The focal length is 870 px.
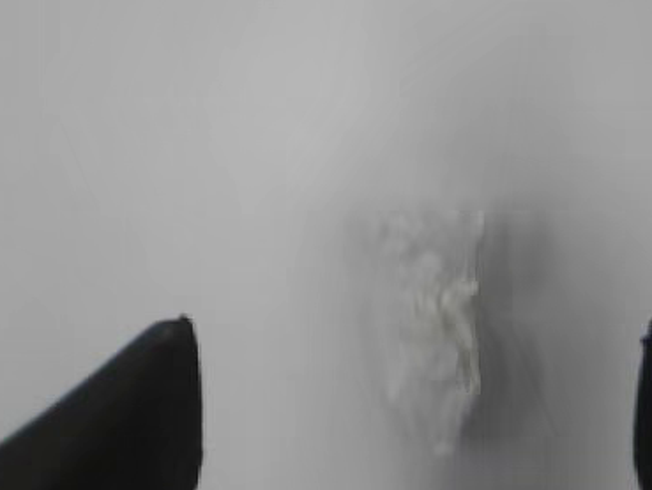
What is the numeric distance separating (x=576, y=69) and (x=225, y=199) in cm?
15.6

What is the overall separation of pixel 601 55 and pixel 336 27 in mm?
111

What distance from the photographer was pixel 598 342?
0.358m

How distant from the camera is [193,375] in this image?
121mm

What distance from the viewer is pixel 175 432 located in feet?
0.371

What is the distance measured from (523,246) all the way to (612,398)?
72 mm

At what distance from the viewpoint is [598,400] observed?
1.180ft

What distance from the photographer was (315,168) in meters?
0.362

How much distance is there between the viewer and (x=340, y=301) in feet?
1.199

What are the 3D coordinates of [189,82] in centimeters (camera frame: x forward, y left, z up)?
(36.4, 5.7, 6.8)

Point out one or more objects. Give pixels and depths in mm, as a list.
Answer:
- crumpled white tissue (433,324): 350 mm

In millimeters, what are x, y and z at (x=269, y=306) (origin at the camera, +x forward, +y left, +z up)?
(368, 23, -25)

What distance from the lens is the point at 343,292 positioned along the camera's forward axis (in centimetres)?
36.5

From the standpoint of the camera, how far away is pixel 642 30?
347mm

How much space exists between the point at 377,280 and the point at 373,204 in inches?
1.24
